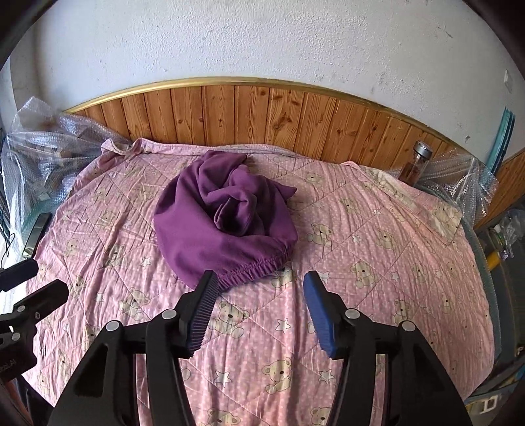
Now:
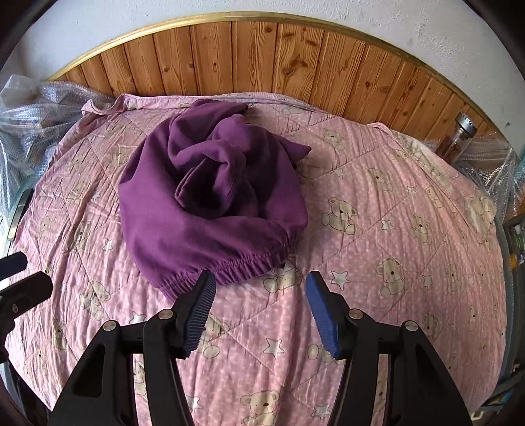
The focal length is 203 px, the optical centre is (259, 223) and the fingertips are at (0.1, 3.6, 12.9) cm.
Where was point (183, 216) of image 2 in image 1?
[220, 235]
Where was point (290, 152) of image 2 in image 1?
[282, 192]
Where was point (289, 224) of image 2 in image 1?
[286, 239]
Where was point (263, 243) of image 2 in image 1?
[271, 251]
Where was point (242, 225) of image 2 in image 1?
[257, 240]
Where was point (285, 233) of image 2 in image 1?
[284, 245]
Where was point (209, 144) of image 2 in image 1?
[233, 188]
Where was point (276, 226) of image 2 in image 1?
[278, 241]
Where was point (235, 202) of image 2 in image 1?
[250, 226]
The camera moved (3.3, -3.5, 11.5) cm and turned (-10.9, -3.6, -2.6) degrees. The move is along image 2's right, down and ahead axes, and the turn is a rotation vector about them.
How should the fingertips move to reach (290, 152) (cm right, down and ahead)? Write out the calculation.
Same point in image 1: (282, 192)
Lens distortion: too large to triangulate
Estimated depth ≈ 27.5 cm
Right of the camera ≈ 4.4 cm
Down from the camera ≈ -10.2 cm
Offset = (right, down, depth) − fingertips = (4.4, -10.2, 27.5) − (0.1, 3.6, 12.9) = (4.3, -13.8, 14.6) cm
Is that point where the fingertips would close? no
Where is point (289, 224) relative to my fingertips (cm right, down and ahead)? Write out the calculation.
Same point in image 1: (286, 239)
Lens distortion: small
Corrected for the turn = (286, 239) rotated by (10.9, 3.6, 2.6) degrees = (299, 202)
Disparity in y = 202 − 224 = -22 px
Pixels from centre = 202 − 223 = -21 px
Depth = (focal length × move down − pixels from centre × move ahead) / disparity = (203 × (-3.5) − (-21) × 11.5) / (-22) = (-710.5 − (-241.5)) / (-22) = -469 / (-22) = 21.3 cm
Right of the camera = (x − centre x) × depth / focal length = (289 − 259) × 21.3 / 203 = 3.1 cm
Down from the camera = (y − centre y) × depth / focal length = (224 − 223) × 21.3 / 203 = 0.1 cm
Offset = (right, down, depth) − fingertips = (3.1, 0.1, 21.3) − (0.1, 3.6, 12.9) = (3.0, -3.5, 8.4) cm
Is that point where the fingertips would close? no
